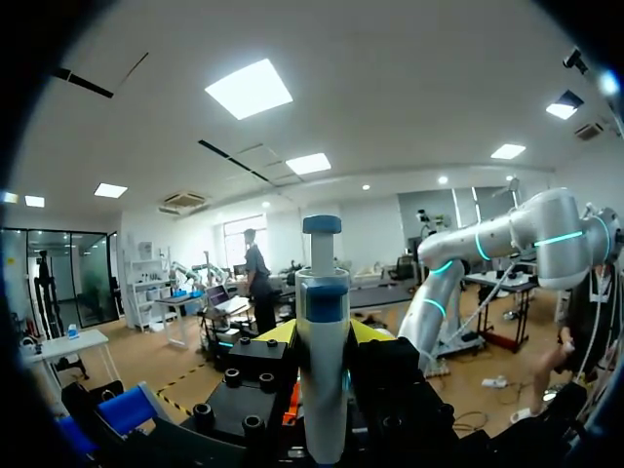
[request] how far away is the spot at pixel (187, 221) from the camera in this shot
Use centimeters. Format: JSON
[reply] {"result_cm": 486.3}
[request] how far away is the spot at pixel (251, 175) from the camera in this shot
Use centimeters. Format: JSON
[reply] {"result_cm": 321.7}
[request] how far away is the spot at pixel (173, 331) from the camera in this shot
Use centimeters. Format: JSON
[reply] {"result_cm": 295.6}
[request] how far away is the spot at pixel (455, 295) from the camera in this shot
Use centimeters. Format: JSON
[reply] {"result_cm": 196.1}
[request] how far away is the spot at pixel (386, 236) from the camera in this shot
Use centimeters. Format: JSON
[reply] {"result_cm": 510.7}
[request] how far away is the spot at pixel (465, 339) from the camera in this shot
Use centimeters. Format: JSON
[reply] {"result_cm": 168.9}
